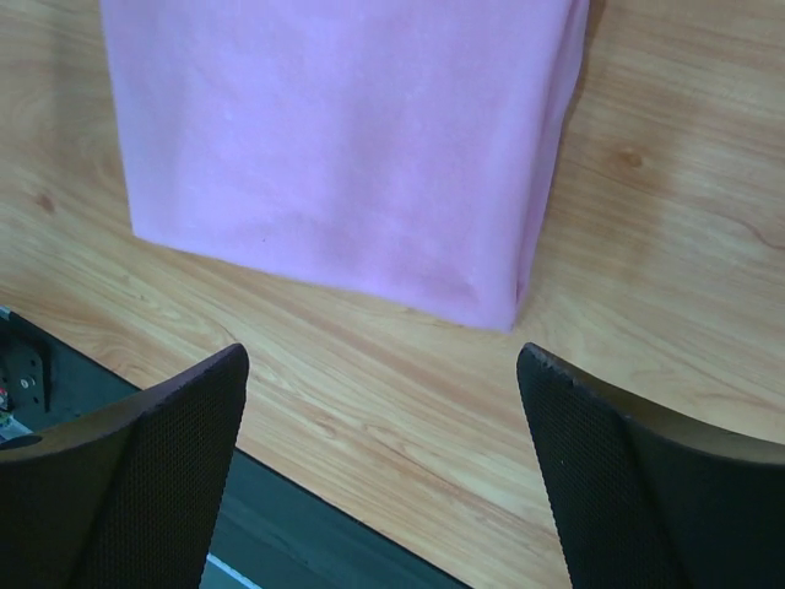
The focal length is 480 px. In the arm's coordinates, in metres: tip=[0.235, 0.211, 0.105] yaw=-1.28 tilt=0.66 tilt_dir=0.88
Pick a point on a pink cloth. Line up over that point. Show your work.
Pink cloth: at (361, 146)
Where the gripper would land: (453, 286)
Offset right in the image ~ -0.049 m
Offset up in the image ~ 0.061 m
Image right, in the arm's axes = (cos(yaw), sin(yaw)) = (cos(-1.28), sin(-1.28)) = (0.287, -0.958)
Image up, in the arm's axes = (-sin(yaw), cos(yaw)) = (0.958, 0.287)
Move = offset right * image right + offset up * image up = -0.049 * (0.287, -0.958) + 0.061 * (0.958, 0.287) = (0.044, 0.064) m
Target = tip + move = (0.235, 0.211) + (0.044, 0.064) = (0.279, 0.275) m
Length of the move = sqrt(0.044**2 + 0.064**2) = 0.078 m
Lined up already (within 0.02 m)? 0.078 >= 0.02, so no
